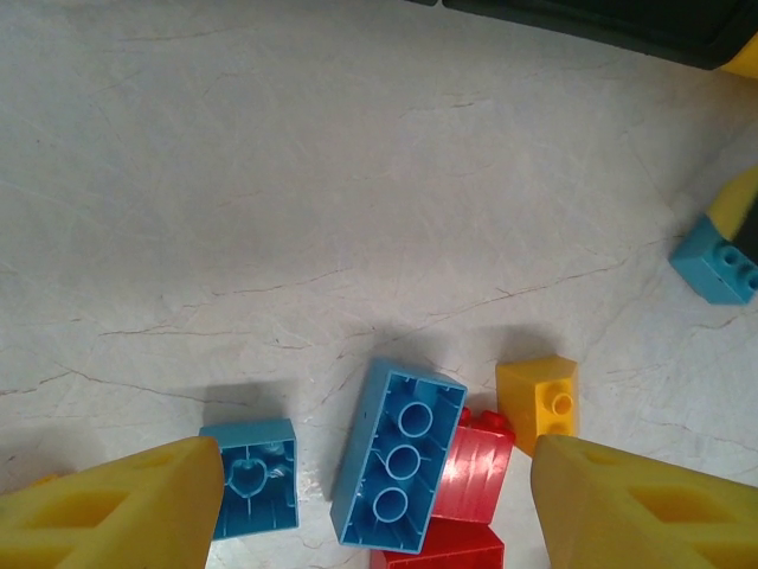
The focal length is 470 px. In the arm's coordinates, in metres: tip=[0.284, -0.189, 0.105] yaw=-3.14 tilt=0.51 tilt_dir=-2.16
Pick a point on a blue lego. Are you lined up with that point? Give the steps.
Blue lego: at (409, 408)
Going straight down, the gripper lands at: (304, 372)
Gap right in the picture ≈ 0.036 m
Gap up in the picture ≈ -0.012 m
Picture right, in the arm's axes = (cos(yaw), sin(yaw)) = (cos(-3.14), sin(-3.14)) = (-1.000, -0.002)
Picture up, in the arm's axes = (-sin(yaw), cos(yaw)) = (0.002, -1.000)
Move = gap right · picture right + gap up · picture up = 0.036 · (-1.000, -0.002) + (-0.012) · (0.002, -1.000) = (-0.036, 0.012) m
Target = tip + move = (0.284, -0.189) + (-0.036, 0.012) = (0.248, -0.177) m
Length of the move = √((-0.036)² + 0.012²) = 0.038 m
Lined up (within 0.02 m)? 0.038 ≥ 0.02, so no
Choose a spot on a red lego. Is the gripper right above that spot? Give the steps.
Red lego: at (482, 443)
Going straight down, the gripper lands at: (304, 372)
Gap right in the picture ≈ 0.067 m
Gap up in the picture ≈ -0.029 m
Picture right, in the arm's axes = (cos(yaw), sin(yaw)) = (cos(-3.14), sin(-3.14)) = (-1.000, -0.002)
Picture up, in the arm's axes = (-sin(yaw), cos(yaw)) = (0.002, -1.000)
Move = gap right · picture right + gap up · picture up = 0.067 · (-1.000, -0.002) + (-0.029) · (0.002, -1.000) = (-0.067, 0.029) m
Target = tip + move = (0.284, -0.189) + (-0.067, 0.029) = (0.217, -0.160) m
Length of the move = √((-0.067)² + 0.029²) = 0.073 m
Lined up (within 0.02 m)? 0.073 ≥ 0.02, so no
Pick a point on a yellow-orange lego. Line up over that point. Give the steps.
Yellow-orange lego: at (538, 396)
Going straight down, the gripper lands at: (304, 372)
Gap right in the picture ≈ 0.082 m
Gap up in the picture ≈ -0.008 m
Picture right, in the arm's axes = (cos(yaw), sin(yaw)) = (cos(-3.14), sin(-3.14)) = (-1.000, -0.002)
Picture up, in the arm's axes = (-sin(yaw), cos(yaw)) = (0.002, -1.000)
Move = gap right · picture right + gap up · picture up = 0.082 · (-1.000, -0.002) + (-0.008) · (0.002, -1.000) = (-0.082, 0.008) m
Target = tip + move = (0.284, -0.189) + (-0.082, 0.008) = (0.202, -0.181) m
Length of the move = √((-0.082)² + 0.008²) = 0.082 m
Already lined up (within 0.02 m)? 0.082 ≥ 0.02, so no
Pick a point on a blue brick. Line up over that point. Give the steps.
Blue brick: at (714, 267)
Going straight down, the gripper lands at: (304, 372)
Gap right in the picture ≈ 0.176 m
Gap up in the picture ≈ 0.040 m
Picture right, in the arm's axes = (cos(yaw), sin(yaw)) = (cos(-3.14), sin(-3.14)) = (-1.000, -0.002)
Picture up, in the arm's axes = (-sin(yaw), cos(yaw)) = (0.002, -1.000)
Move = gap right · picture right + gap up · picture up = 0.176 · (-1.000, -0.002) + 0.040 · (0.002, -1.000) = (-0.176, -0.040) m
Target = tip + move = (0.284, -0.189) + (-0.176, -0.040) = (0.108, -0.229) m
Length of the move = √((-0.176)² + (-0.040)²) = 0.180 m
Already lined up (within 0.02 m)? 0.180 ≥ 0.02, so no
